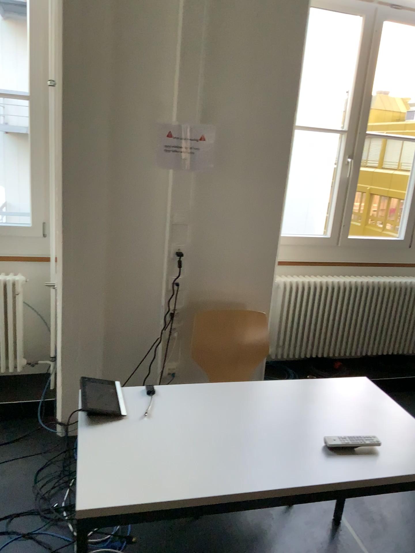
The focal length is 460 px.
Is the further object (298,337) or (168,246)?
(298,337)

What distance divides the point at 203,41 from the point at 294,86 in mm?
523

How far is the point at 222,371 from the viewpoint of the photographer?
2.38 metres

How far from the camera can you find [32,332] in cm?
290

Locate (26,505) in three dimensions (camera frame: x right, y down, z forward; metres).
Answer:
(-0.81, 1.05, 2.05)

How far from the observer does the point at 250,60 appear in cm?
232

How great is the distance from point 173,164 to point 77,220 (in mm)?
552

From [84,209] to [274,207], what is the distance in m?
1.02

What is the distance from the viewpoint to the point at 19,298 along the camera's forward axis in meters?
2.73

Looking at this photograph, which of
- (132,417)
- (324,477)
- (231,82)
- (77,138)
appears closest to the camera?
(324,477)

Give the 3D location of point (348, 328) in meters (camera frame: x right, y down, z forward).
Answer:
(1.04, 0.43, 3.40)

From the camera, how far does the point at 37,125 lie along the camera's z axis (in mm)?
2623

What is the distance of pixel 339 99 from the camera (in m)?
3.10

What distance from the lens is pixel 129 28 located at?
83.9 inches

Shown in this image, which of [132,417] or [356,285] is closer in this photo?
[132,417]

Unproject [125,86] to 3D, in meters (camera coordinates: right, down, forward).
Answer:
(-0.39, -0.88, 2.19)

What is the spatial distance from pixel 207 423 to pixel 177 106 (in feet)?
4.96

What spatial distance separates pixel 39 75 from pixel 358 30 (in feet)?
6.66

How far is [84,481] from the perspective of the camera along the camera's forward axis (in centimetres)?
123

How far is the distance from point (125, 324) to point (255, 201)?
0.98 meters

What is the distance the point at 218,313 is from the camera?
8.16 feet

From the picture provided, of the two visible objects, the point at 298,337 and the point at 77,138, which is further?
the point at 298,337

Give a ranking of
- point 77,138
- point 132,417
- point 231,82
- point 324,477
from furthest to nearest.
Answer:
point 231,82 > point 77,138 > point 132,417 > point 324,477
